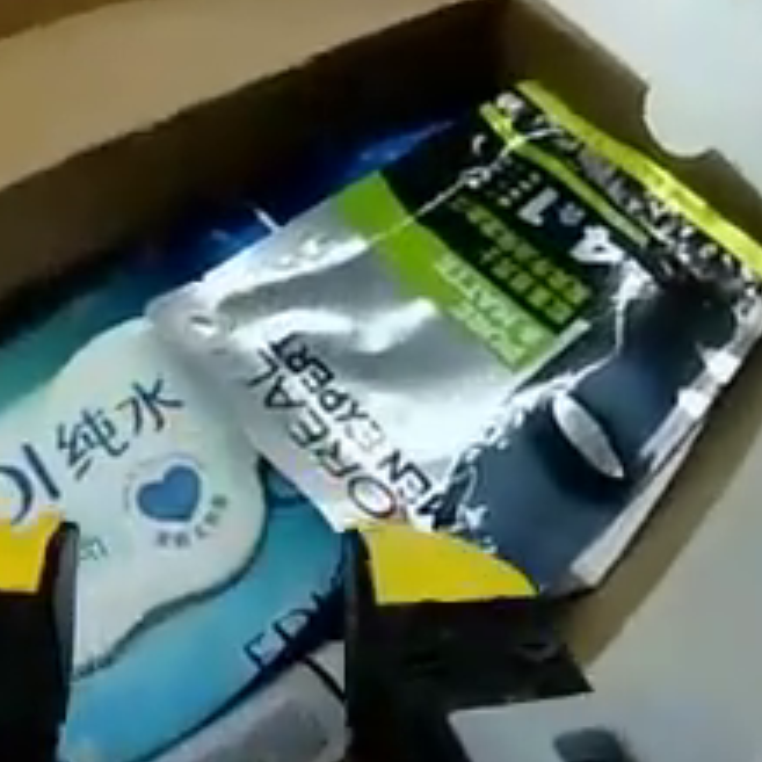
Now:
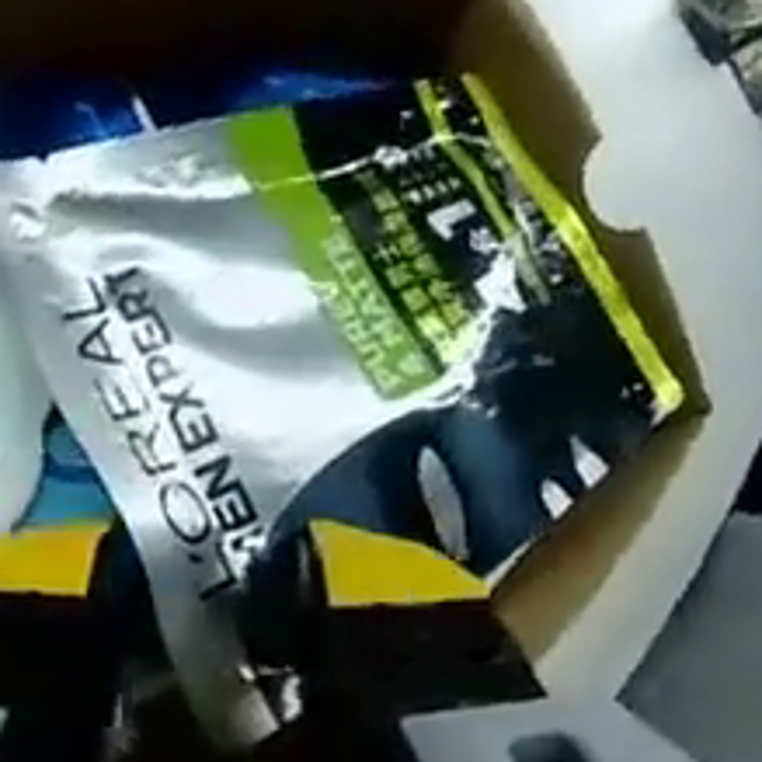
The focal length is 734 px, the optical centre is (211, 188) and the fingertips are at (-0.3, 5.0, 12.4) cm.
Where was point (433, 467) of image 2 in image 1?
[569, 410]
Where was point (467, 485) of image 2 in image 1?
[607, 415]
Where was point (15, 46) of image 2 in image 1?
[154, 205]
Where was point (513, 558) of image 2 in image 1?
[667, 467]
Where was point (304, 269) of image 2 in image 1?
[425, 290]
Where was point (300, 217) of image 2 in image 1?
[412, 251]
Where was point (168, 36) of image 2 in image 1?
[268, 154]
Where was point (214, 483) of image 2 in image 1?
[392, 471]
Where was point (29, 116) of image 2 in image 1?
[181, 252]
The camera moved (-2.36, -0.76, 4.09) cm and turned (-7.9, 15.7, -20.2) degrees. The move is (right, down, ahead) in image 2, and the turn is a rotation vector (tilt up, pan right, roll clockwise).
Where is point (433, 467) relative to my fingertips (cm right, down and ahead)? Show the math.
Match in image 1: (569, 410)
Lens distortion: too large to triangulate
Depth: about 13.9 cm
Right of the camera: about 4.6 cm
Down from the camera: about 5.8 cm
Offset = (right, down, depth) - fingertips = (4.6, 5.8, 13.9) - (-0.3, 5.0, 12.4) = (4.9, 0.8, 1.5) cm
Between the fingers? maybe
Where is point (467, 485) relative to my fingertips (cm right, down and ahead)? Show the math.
Match in image 1: (607, 415)
Lens distortion: too large to triangulate
Depth: about 14.0 cm
Right of the camera: about 5.4 cm
Down from the camera: about 6.3 cm
Offset = (right, down, depth) - fingertips = (5.4, 6.3, 14.0) - (-0.3, 5.0, 12.4) = (5.7, 1.3, 1.6) cm
Between the fingers? no
